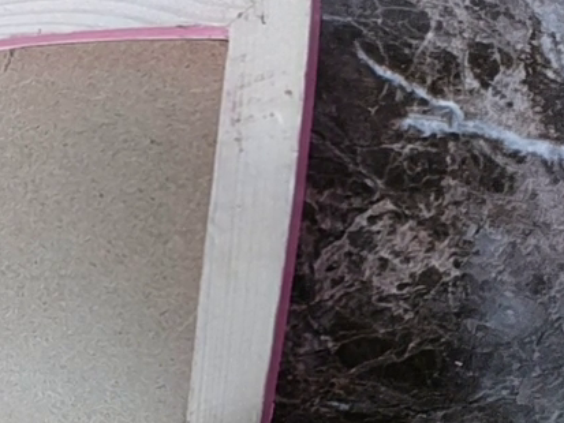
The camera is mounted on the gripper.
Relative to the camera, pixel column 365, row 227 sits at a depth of ten centimetres.
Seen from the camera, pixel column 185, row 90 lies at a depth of nine centimetres.
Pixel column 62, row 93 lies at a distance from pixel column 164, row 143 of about three centimetres.
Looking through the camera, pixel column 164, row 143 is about ten centimetres away.
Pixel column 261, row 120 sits eight centimetres from the camera.
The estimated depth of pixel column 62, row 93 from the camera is ten centimetres.
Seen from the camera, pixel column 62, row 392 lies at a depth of ten centimetres.
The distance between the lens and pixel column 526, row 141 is nine centimetres.
